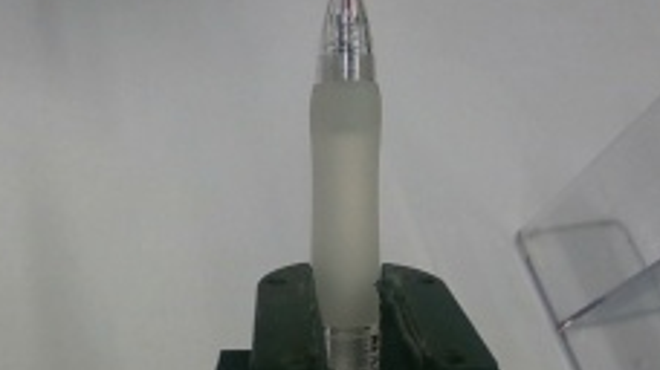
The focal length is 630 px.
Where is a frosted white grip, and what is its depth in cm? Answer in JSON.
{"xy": [345, 105], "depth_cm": 8.1}
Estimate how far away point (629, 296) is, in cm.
20.7
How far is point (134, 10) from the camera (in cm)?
26.1
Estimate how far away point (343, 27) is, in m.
0.082
